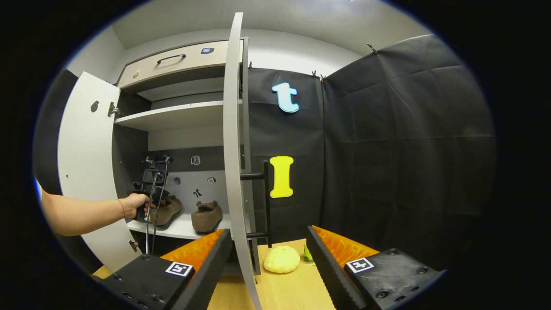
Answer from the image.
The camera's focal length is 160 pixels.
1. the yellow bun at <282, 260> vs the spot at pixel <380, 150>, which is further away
spot at pixel <380, 150>
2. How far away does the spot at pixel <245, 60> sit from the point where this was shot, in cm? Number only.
41
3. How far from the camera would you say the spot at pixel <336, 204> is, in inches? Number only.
39
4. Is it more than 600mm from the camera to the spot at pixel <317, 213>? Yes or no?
yes
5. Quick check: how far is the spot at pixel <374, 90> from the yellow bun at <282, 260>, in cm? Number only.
109
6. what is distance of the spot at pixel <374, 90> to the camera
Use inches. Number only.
27
